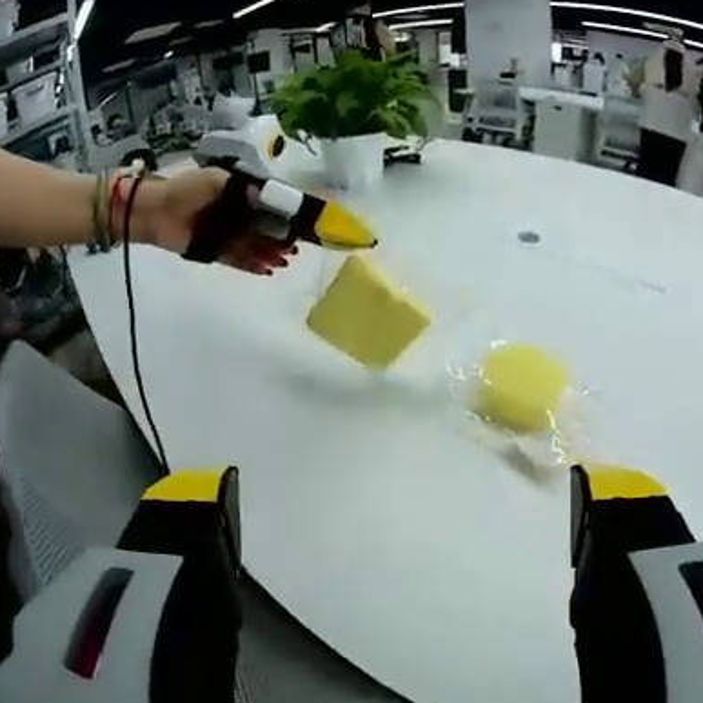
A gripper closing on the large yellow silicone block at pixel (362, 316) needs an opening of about 8.3 cm.
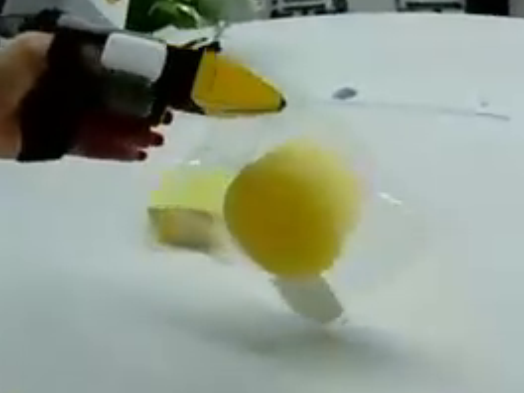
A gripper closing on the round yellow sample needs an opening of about 7.2 cm.
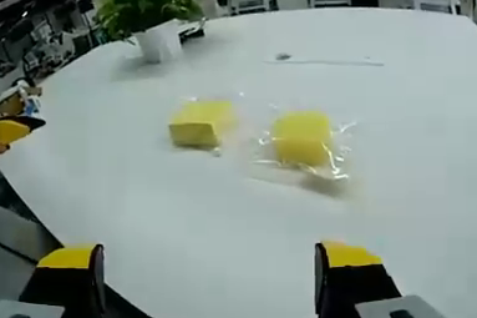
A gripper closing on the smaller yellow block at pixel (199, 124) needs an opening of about 10.6 cm.
